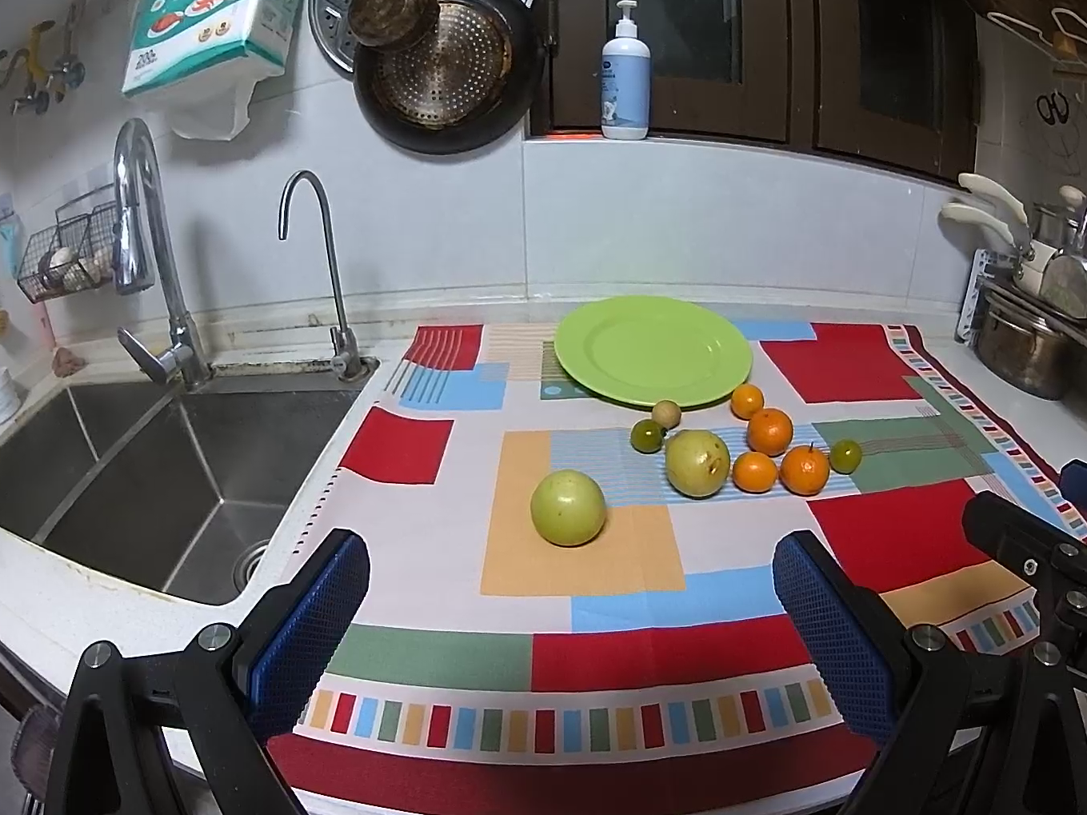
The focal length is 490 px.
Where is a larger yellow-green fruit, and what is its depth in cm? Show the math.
Pixel: (569, 509)
Opposite edges: (568, 469), (568, 545)
Size in the image = 545 − 469 = 76 px
True size ≈ 5.0 cm
Distance from the camera = focal length × true size ÷ size in the image = 490 × 5.0 ÷ 76 = 32.2 cm
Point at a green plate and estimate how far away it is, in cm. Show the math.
Pixel: (641, 350)
Opposite edges: (555, 351), (750, 351)
Size in the image = 750 − 555 = 195 px
True size ≈ 22.5 cm
Distance from the camera = focal length × true size ÷ size in the image = 490 × 22.5 ÷ 195 = 56.5 cm
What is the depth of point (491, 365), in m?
0.560
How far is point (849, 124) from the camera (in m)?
0.575
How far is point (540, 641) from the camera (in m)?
0.255
